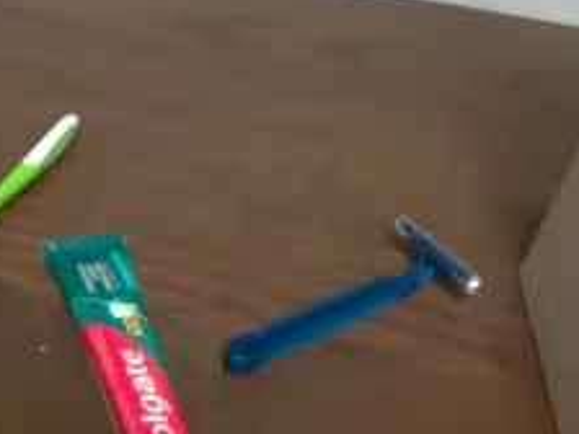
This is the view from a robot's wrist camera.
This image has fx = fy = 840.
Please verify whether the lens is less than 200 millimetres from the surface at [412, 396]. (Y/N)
N.
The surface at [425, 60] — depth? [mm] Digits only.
538
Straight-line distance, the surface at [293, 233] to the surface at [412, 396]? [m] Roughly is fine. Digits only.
0.09
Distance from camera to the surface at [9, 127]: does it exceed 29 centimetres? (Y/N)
Y.
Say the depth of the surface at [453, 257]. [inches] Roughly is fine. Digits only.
15
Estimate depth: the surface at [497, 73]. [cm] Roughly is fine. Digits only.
54
